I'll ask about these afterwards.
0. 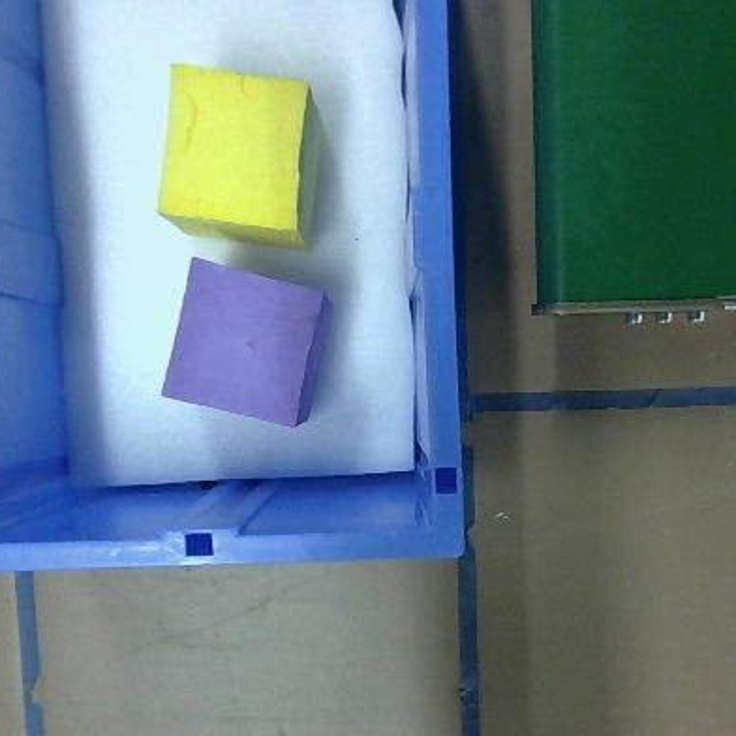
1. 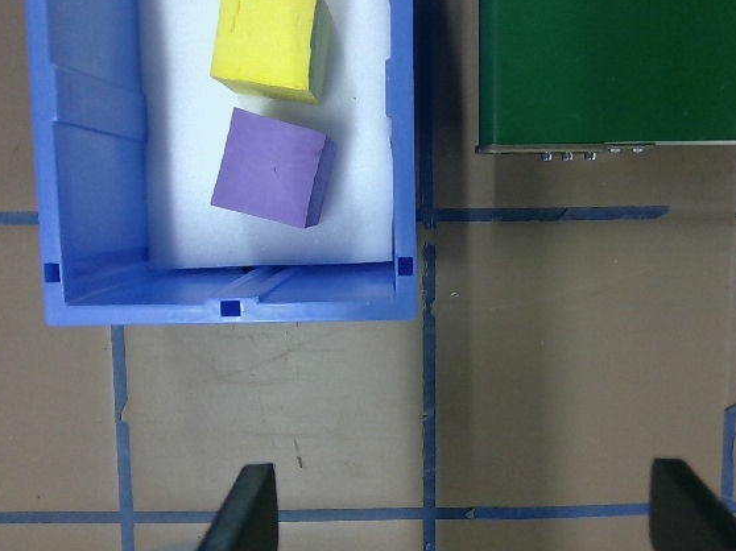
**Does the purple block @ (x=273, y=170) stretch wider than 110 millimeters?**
Nope.

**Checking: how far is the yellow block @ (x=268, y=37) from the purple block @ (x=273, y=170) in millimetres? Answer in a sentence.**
I get 78 millimeters.

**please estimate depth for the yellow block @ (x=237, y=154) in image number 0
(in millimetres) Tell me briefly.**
About 363 millimeters from the camera.

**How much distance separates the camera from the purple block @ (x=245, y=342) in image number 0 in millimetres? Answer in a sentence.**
It's roughly 370 millimeters from the lens.

